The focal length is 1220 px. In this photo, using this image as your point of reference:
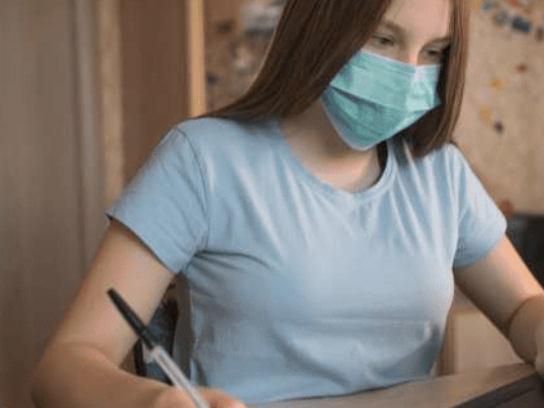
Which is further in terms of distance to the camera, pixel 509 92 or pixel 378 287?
pixel 509 92

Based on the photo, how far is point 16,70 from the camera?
149 inches

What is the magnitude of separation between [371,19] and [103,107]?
2.53m

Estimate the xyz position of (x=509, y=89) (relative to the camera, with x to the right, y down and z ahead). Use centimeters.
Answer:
(73, -35, 371)

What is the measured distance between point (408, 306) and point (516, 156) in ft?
7.30

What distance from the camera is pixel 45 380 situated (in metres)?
1.31

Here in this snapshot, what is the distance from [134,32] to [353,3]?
241 centimetres

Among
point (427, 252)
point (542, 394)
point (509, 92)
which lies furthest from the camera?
point (509, 92)

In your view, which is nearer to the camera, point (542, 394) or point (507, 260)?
point (542, 394)

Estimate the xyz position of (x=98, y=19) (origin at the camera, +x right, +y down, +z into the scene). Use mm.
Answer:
(-545, -578, 3872)

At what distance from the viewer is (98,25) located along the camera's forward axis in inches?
153

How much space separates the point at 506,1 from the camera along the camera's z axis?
3.68 meters

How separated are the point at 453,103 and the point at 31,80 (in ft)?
7.98

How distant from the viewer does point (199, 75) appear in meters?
3.44

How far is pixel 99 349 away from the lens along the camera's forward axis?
1.35 m

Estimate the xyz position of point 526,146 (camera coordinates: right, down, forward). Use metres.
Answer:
(0.79, -0.18, 3.75)

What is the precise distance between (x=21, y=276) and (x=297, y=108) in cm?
246

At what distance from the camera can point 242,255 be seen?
5.11ft

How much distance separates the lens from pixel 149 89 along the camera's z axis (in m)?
3.71

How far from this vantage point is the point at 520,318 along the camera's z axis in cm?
165

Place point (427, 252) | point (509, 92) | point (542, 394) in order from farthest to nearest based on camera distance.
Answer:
point (509, 92) → point (427, 252) → point (542, 394)

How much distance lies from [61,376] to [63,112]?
269cm

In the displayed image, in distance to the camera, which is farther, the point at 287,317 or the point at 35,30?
the point at 35,30
